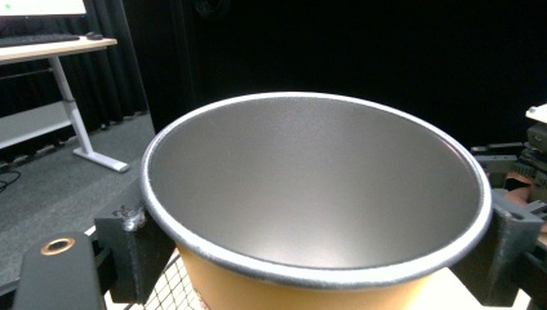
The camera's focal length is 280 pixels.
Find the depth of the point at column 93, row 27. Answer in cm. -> 189.1 cm
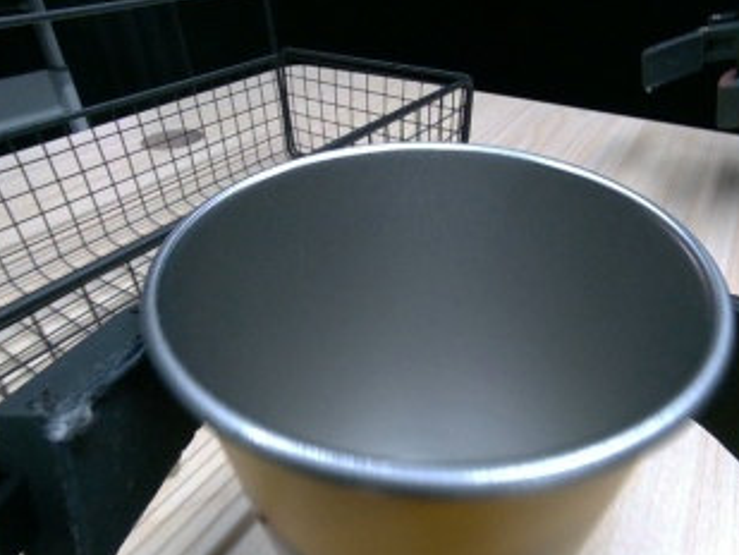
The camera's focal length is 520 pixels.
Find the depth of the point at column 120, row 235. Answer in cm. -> 31.1 cm
